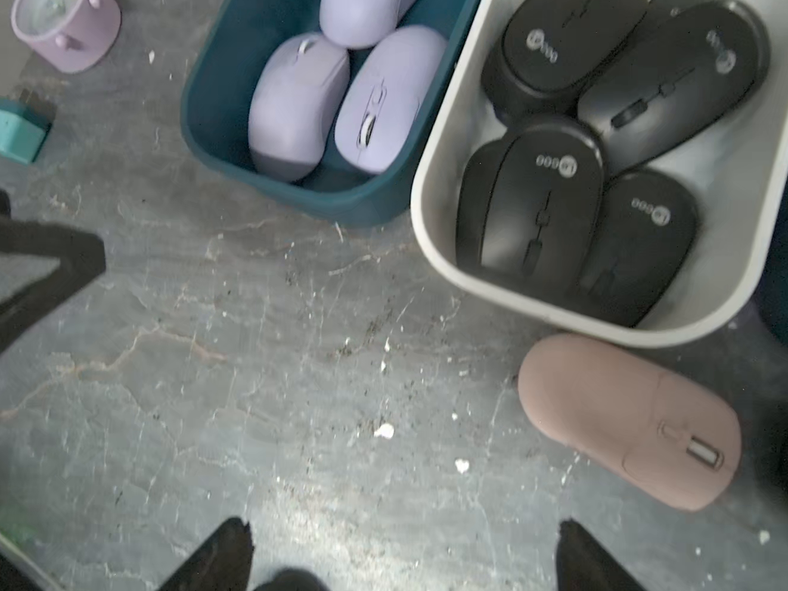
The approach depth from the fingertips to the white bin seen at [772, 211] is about 4 in.
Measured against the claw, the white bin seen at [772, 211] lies right.
